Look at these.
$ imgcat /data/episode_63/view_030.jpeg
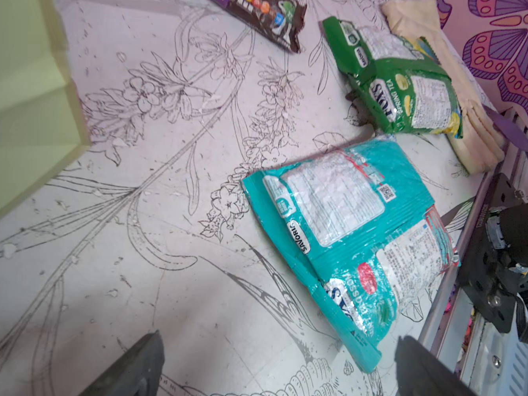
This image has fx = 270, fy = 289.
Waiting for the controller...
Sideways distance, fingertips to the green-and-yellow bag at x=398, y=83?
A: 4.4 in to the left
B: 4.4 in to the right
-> B
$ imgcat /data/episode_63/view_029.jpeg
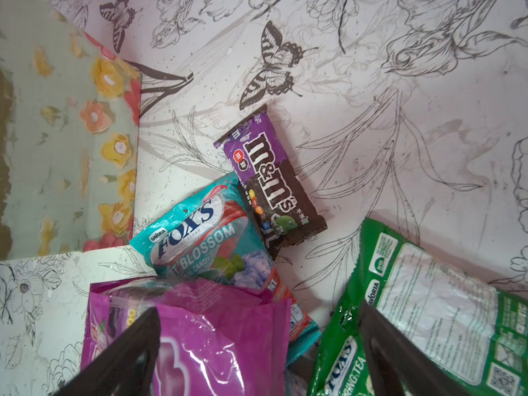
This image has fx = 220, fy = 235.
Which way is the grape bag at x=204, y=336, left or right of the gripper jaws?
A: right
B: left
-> B
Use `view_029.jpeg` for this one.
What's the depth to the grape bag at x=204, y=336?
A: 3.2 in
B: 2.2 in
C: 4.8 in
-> C
